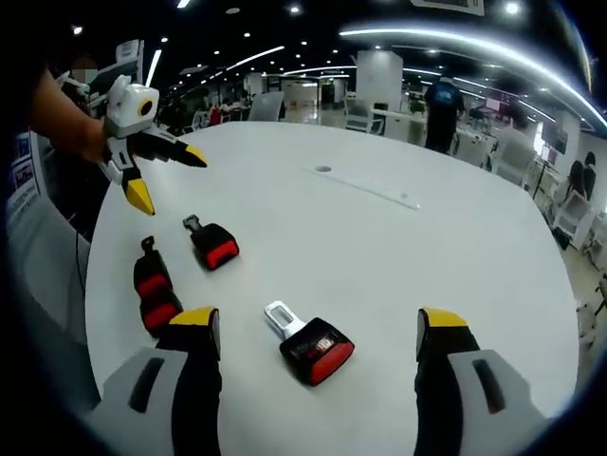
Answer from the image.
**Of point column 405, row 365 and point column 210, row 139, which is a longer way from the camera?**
point column 210, row 139

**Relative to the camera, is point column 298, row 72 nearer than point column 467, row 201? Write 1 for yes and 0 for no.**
0

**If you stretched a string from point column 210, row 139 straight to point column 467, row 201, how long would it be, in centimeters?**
125.3

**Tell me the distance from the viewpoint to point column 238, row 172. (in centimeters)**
52.9

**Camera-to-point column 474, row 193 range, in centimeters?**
46.2

